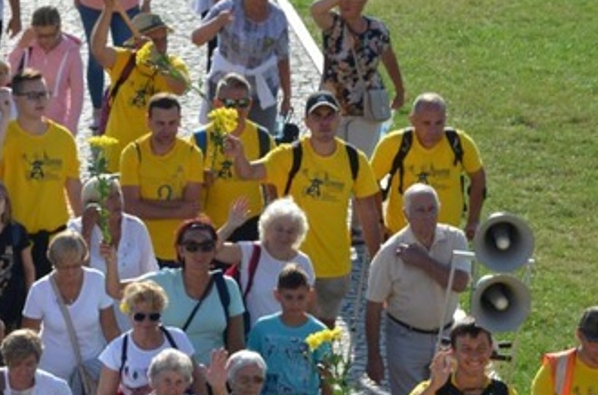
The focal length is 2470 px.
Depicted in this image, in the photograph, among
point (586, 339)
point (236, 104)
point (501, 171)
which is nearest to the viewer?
point (586, 339)

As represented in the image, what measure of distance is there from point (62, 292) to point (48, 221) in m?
1.95

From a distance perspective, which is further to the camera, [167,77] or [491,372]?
[167,77]

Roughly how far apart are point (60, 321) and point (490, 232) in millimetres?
2694

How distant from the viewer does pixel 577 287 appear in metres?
18.9

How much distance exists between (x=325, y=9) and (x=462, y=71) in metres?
4.58

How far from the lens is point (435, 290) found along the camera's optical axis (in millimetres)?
15470

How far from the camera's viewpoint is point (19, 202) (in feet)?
54.1

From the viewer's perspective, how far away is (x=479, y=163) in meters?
16.9

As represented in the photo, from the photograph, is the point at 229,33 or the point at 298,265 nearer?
the point at 298,265

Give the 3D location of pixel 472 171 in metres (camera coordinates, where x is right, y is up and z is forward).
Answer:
(1.18, 0.18, 16.86)

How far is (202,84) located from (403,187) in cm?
503

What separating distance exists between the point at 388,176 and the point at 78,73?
107 inches

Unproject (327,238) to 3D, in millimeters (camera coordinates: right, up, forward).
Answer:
(186, -270, 16369)

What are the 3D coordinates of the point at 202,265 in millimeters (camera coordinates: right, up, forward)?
(-575, -404, 14633)

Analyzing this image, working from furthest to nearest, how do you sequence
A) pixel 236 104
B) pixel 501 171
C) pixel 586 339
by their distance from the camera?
pixel 501 171 → pixel 236 104 → pixel 586 339

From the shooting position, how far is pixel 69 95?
18329mm

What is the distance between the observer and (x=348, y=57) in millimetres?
18540

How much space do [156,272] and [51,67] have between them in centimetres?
364

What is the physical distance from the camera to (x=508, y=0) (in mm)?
25051

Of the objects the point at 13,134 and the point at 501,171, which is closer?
the point at 13,134

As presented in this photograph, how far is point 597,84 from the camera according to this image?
75.4 feet

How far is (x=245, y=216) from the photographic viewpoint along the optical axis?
16.0 m
